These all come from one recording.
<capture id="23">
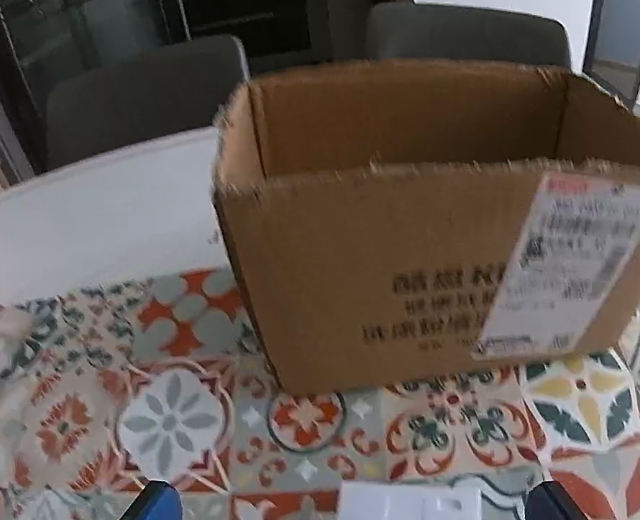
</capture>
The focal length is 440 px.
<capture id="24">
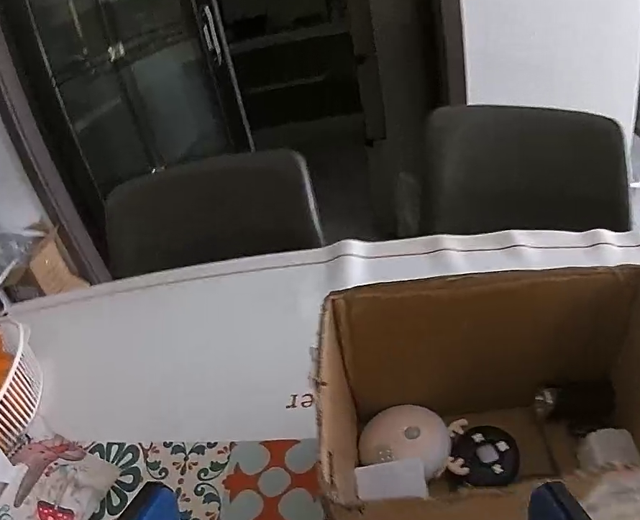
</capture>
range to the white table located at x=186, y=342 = 50.9 centimeters
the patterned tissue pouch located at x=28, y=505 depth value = 28.9 centimeters
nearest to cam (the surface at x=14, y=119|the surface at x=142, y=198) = the surface at x=142, y=198
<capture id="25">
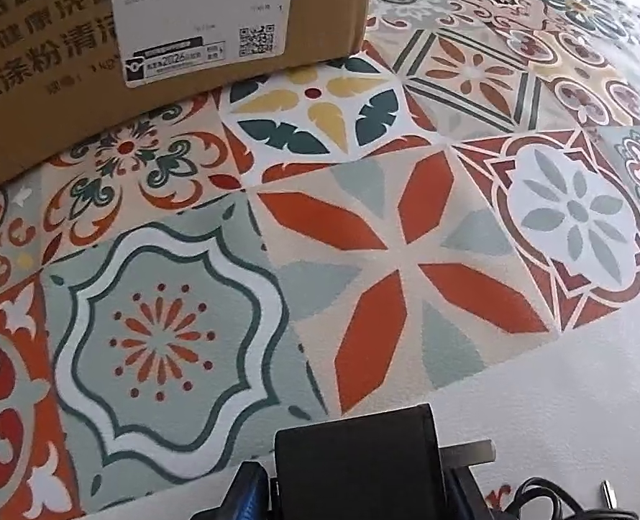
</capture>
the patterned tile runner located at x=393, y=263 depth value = 16.1 centimeters
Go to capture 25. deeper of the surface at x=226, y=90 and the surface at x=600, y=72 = the surface at x=600, y=72
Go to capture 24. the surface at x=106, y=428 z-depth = 42.4 centimeters
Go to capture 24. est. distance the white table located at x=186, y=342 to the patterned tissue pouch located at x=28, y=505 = 26.8 centimeters
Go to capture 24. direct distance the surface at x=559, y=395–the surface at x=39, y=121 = 183.0 centimeters
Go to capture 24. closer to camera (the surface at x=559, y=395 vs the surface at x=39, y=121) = the surface at x=559, y=395
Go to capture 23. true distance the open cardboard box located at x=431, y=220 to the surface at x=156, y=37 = 152.3 centimeters
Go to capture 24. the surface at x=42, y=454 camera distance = 33.7 centimeters
